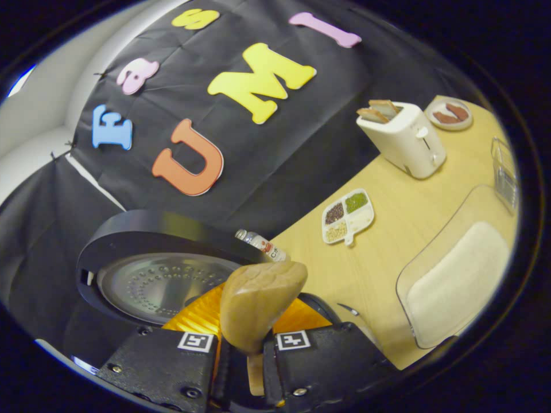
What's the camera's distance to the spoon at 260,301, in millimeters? 62 millimeters
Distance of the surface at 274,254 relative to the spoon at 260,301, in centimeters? 52.4 centimeters
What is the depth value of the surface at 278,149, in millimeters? 683 millimeters
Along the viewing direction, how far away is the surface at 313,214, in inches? 27.4 inches
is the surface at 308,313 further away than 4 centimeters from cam Yes
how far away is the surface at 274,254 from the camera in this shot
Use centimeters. 56.9 centimeters
